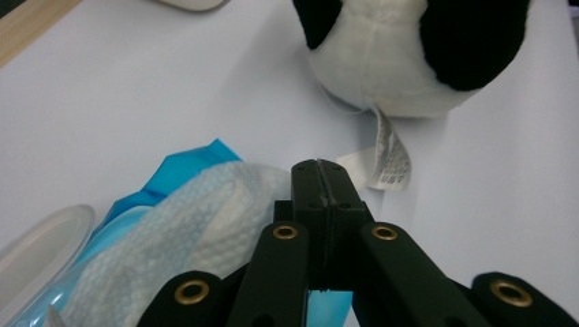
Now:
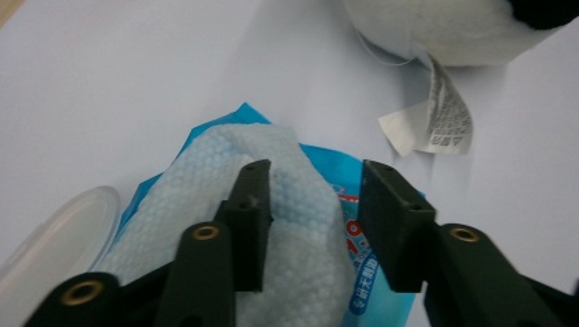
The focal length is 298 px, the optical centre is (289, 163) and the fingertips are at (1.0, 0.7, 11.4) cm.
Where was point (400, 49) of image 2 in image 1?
[355, 101]
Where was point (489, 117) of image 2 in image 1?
[431, 160]
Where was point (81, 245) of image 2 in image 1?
[51, 256]
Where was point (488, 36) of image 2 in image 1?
[421, 93]
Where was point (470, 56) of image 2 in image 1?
[410, 109]
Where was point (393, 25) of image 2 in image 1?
[347, 80]
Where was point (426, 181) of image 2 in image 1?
[376, 214]
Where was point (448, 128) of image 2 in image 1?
[394, 168]
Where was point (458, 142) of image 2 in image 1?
[401, 180]
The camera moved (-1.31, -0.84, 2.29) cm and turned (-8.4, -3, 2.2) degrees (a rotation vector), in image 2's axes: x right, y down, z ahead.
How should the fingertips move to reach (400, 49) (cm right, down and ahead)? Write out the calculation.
Same point in image 1: (355, 101)
Lens distortion: small
Without the rotation = (355, 101) rotated by (8.4, 3, -2.2) degrees = (371, 49)
Shift in x = 371 - 400 = -29 px
Pixels from centre = 371 - 289 = 82 px
Depth = (focal length * move right - pixels from centre * move ahead) / shift = (298 * (-1.31) - 82 * 2.29) / (-29) = (-390.38 - 187.78) / (-29) = -578.16 / (-29) = 19.9 cm
Right of the camera = (x - centre x) * depth / focal length = (400 - 289) * 19.9 / 298 = 7.4 cm
Down from the camera = (y - centre y) * depth / focal length = (49 - 163) * 19.9 / 298 = -7.6 cm
From the fingertips = (right, down, depth) - fingertips = (7.4, -7.6, 19.9) - (1.0, 0.7, 11.4) = (6.4, -8.3, 8.5) cm
Between the fingers? no
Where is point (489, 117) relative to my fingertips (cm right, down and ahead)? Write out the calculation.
Same point in image 1: (431, 160)
Lens distortion: small
Without the rotation = (431, 160) rotated by (8.4, 3, -2.2) degrees = (452, 109)
Shift in x = 452 - 489 = -37 px
Pixels from centre = 452 - 289 = 163 px
Depth = (focal length * move right - pixels from centre * move ahead) / shift = (298 * (-1.31) - 163 * 2.29) / (-37) = (-390.38 - 373.27) / (-37) = -763.65 / (-37) = 20.6 cm
Right of the camera ~ 14.0 cm
Down from the camera ~ -3.2 cm
From the fingertips = (right, down, depth) - fingertips = (14.0, -3.2, 20.6) - (1.0, 0.7, 11.4) = (13.0, -3.9, 9.2) cm
Between the fingers? no
